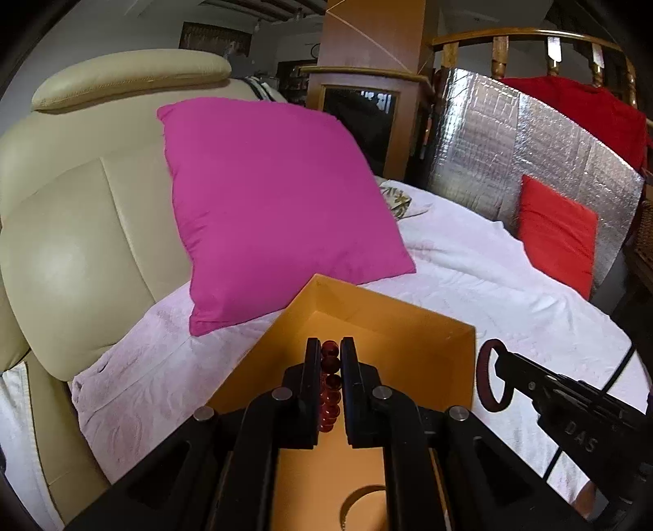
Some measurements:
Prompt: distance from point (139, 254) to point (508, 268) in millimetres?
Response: 728mm

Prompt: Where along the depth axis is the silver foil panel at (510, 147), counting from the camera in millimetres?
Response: 672mm

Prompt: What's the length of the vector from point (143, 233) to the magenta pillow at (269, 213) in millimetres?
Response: 187mm

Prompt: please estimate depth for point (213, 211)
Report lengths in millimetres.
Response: 264mm

